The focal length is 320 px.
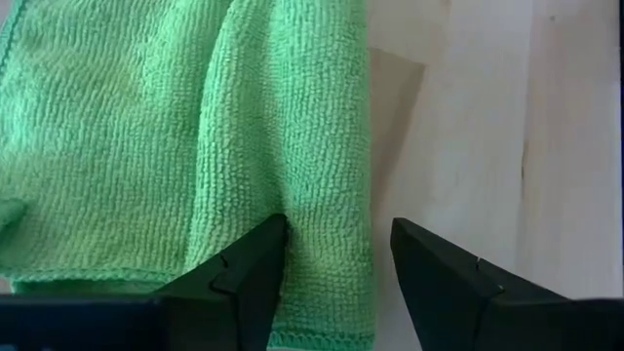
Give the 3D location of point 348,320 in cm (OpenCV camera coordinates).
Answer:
(1.0, 4.3, 9.5)

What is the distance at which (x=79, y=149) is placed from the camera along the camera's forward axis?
103 millimetres

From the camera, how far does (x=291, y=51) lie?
106 mm

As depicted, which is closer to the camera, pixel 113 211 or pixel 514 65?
pixel 113 211

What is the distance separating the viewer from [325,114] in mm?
102

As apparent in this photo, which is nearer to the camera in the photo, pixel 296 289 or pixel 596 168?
pixel 296 289

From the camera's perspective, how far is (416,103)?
0.414ft

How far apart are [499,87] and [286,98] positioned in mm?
95

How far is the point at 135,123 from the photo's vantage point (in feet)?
0.352

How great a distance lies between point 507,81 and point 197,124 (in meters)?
0.130

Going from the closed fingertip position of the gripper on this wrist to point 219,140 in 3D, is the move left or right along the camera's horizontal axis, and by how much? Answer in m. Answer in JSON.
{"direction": "left", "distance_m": 0.041}

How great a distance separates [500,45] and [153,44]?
0.474 ft

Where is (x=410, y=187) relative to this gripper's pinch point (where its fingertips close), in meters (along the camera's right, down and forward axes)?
(0.027, -0.016, 0.011)

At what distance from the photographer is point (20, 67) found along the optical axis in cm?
10.4

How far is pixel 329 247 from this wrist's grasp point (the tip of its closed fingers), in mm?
13

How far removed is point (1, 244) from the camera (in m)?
0.095

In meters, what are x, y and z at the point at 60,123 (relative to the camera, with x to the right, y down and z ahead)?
(-0.084, -0.018, 0.103)

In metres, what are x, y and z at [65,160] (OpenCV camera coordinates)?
(-0.081, -0.006, 0.102)

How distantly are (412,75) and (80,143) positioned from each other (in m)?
0.124

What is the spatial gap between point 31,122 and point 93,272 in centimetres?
5.3

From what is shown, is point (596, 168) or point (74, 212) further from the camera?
point (596, 168)

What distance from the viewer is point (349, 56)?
0.105 metres

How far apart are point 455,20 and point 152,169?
13.7 cm

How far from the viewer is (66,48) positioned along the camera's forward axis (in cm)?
10.9

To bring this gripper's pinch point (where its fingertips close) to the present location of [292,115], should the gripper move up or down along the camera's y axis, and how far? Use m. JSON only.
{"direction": "up", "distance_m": 0.040}
